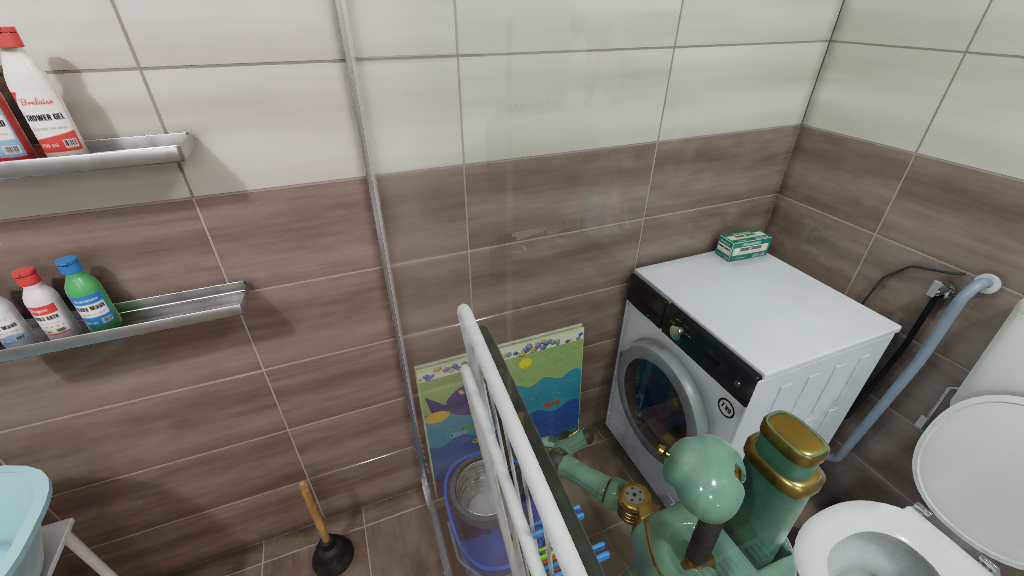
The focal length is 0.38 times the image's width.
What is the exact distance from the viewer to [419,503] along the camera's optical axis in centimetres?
168.9

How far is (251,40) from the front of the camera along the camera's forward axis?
2.813 feet

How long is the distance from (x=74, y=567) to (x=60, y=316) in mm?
956

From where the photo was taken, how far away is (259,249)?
3.480 ft

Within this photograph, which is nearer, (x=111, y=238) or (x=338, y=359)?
(x=111, y=238)

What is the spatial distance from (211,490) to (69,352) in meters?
0.599

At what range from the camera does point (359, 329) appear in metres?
1.278

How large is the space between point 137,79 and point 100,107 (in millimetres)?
86

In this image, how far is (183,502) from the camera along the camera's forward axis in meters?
1.355

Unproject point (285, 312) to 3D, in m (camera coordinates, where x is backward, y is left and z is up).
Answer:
(-1.167, 0.592, -0.064)

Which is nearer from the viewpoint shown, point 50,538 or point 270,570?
point 50,538

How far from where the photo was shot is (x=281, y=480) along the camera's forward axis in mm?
1459

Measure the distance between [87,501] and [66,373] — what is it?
1.488 feet

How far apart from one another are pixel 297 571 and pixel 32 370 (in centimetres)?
97.1

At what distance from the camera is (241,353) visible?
1179 millimetres

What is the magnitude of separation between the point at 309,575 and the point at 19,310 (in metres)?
1.116

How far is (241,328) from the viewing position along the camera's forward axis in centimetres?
114.4

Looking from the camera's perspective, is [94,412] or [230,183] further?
[94,412]

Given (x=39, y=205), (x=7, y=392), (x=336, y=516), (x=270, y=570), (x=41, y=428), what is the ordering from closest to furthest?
(x=39, y=205) < (x=7, y=392) < (x=41, y=428) < (x=270, y=570) < (x=336, y=516)

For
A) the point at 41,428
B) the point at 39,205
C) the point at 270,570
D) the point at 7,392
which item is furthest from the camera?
the point at 270,570

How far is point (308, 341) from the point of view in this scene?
1.236 m

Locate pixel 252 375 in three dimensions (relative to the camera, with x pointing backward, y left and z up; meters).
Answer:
(-1.224, 0.712, -0.240)

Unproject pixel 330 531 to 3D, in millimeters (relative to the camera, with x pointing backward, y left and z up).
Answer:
(-1600, 651, -874)
